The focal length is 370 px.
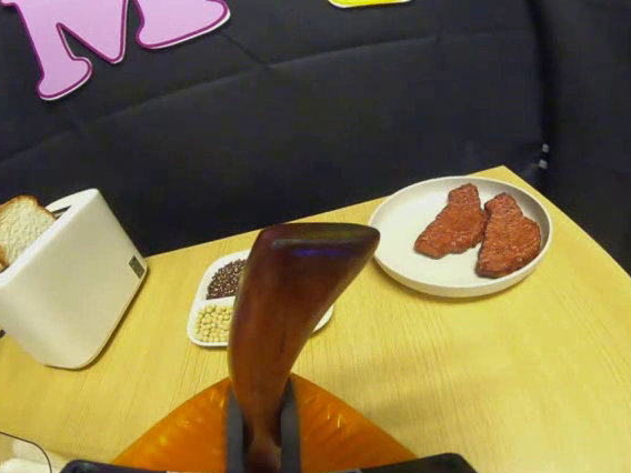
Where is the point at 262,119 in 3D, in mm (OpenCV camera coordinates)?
(-79, -211, 534)

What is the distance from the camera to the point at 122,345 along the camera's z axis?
35.9 centimetres

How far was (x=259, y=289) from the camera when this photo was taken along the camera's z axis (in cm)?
8.9

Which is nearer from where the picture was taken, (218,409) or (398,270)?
(218,409)

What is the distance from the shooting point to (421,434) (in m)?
0.208

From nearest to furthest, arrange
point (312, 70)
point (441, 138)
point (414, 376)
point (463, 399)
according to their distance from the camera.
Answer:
point (463, 399) → point (414, 376) → point (312, 70) → point (441, 138)

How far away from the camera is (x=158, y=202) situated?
1.926 feet

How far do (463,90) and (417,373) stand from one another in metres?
0.537

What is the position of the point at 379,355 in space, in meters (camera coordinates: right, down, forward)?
(0.056, 0.112, 0.280)

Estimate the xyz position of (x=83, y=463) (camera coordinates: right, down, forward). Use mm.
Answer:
(-52, 65, 56)

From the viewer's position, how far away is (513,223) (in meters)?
0.340

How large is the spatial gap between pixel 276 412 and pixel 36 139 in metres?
0.664

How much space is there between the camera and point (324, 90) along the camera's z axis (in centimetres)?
52.1

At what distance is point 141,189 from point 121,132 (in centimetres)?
12.1

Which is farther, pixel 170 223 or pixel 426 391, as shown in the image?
pixel 170 223

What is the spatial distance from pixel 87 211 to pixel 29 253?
0.110 m

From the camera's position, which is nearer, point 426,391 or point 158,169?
point 426,391

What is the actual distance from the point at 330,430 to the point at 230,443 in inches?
1.24

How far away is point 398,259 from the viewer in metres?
0.369

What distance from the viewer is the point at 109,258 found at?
15.58 inches

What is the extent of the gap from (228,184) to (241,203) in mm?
46

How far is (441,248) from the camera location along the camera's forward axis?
13.98 inches

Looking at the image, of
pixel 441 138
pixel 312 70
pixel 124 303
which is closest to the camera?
pixel 124 303
